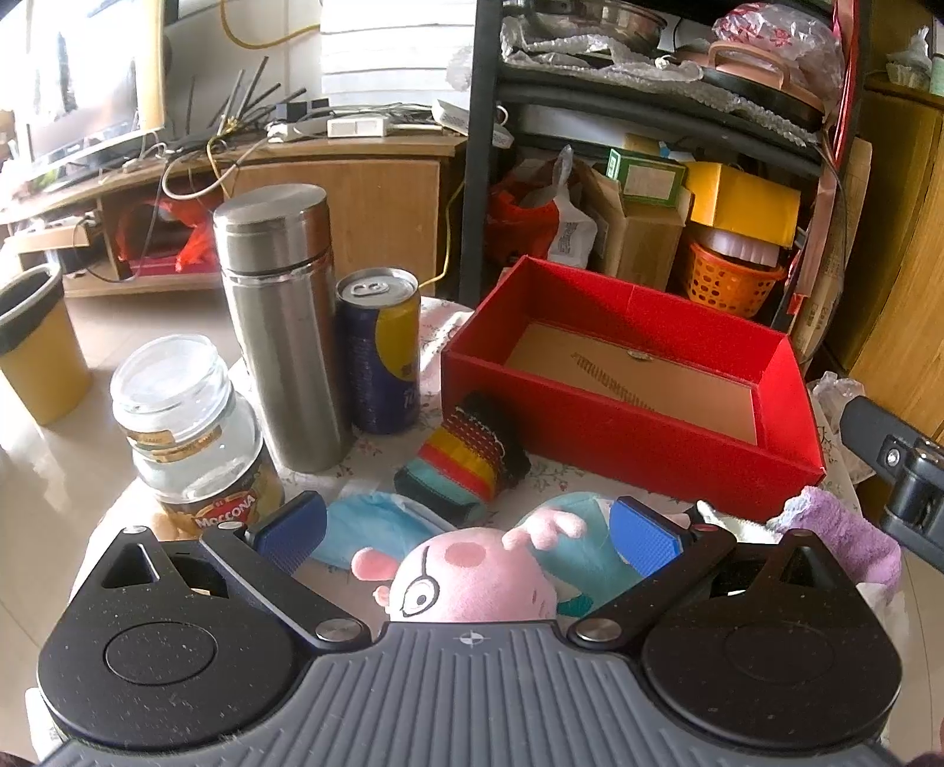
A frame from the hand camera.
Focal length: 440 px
Guess the length of the drink can @ (378, 302). (Unit: millimeters) Answer in JSON.
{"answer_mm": 118}
How wide does the hand have to open to take the drink can @ (378, 302)? (Unit: millimeters) Answer in JSON.
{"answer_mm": 48}
So how far away from us is the red box @ (568, 424) in this picture? (Unit: millimeters) Answer in JSON.
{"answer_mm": 289}
What's the as-the-crow-flies distance from the red box @ (568, 424) to the drink can @ (378, 302)? (Unit: millimeters) Answer in JSON.
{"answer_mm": 146}
